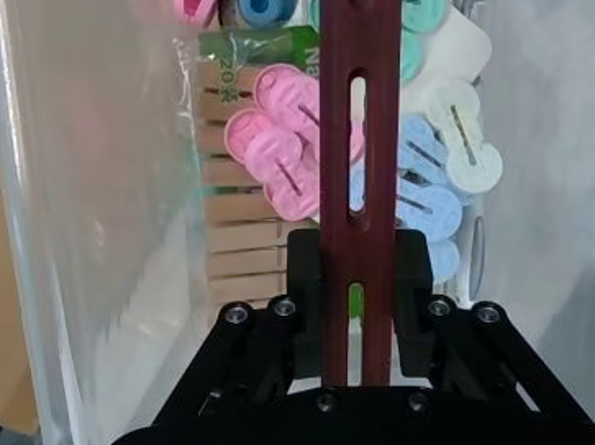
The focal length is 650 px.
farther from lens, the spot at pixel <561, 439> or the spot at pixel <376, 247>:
the spot at pixel <376, 247>
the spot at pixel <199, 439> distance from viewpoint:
118 millimeters
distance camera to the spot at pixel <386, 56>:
151 millimeters
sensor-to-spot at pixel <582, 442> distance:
114 millimeters
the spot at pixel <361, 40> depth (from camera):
150 millimeters
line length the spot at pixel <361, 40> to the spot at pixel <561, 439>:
95 millimeters
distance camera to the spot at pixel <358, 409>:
122 millimeters
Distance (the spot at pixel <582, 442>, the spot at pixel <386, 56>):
92 millimeters
